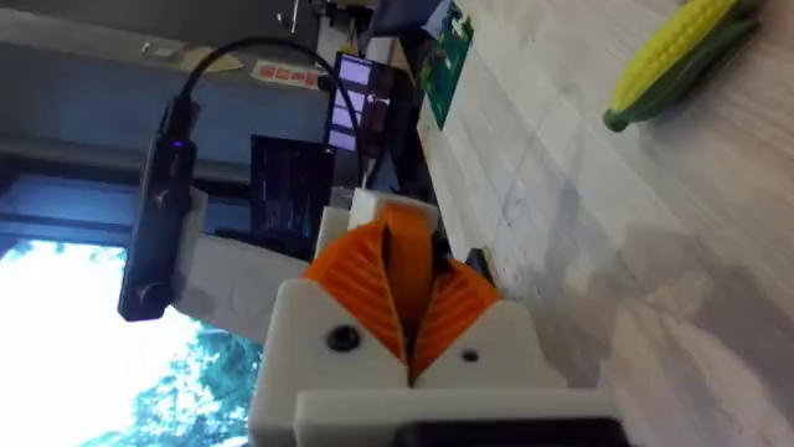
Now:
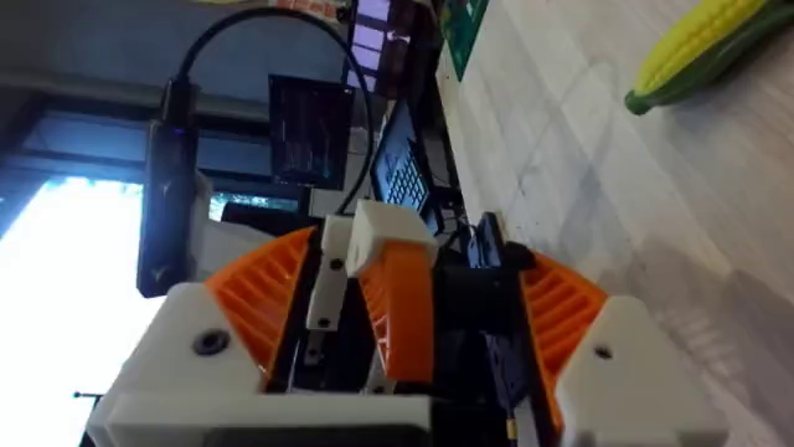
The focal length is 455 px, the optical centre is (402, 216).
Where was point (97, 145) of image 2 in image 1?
[72, 209]
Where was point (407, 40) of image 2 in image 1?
[387, 102]
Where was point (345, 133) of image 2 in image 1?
[326, 192]
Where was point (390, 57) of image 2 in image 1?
[370, 118]
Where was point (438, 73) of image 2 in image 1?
[419, 126]
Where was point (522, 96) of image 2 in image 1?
[503, 134]
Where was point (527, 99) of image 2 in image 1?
[508, 137]
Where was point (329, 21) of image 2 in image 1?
[310, 89]
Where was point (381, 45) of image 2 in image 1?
[362, 107]
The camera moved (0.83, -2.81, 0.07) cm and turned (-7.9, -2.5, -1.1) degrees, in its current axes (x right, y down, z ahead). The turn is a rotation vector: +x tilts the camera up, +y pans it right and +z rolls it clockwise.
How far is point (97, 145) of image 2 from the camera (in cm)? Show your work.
Same point in image 1: (72, 209)
Lens distortion: small
Without the rotation = (72, 209) rotated by (7.9, 2.5, 1.1) degrees = (98, 141)
Disparity in y = 141 - 145 = -4 px, too small to triangulate
Depth by eye: about 305.9 cm
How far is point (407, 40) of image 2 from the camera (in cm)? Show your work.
Same point in image 1: (387, 102)
Lens distortion: small
Without the rotation = (387, 102) rotated by (7.9, 2.5, 1.1) degrees = (410, 32)
Disparity in y = 32 - 40 = -8 px, too small to triangulate
Depth by eye: about 159.8 cm
